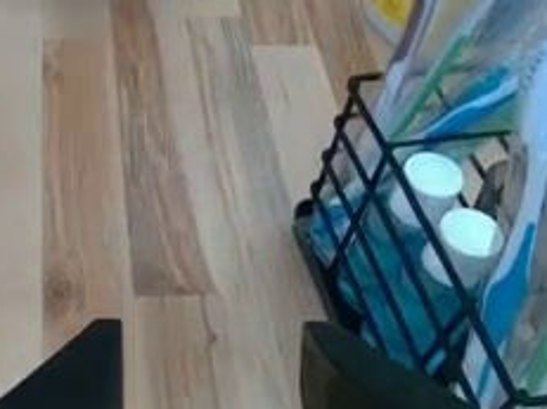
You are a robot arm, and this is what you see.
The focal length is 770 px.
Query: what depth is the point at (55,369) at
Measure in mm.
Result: about 84 millimeters
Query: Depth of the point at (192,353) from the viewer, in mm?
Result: about 349 millimeters
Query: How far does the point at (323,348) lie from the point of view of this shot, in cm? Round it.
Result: about 10 centimeters
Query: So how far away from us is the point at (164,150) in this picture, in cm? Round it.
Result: about 42 centimeters
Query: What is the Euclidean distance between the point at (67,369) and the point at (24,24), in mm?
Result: about 427 millimeters
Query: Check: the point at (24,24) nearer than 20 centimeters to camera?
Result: no
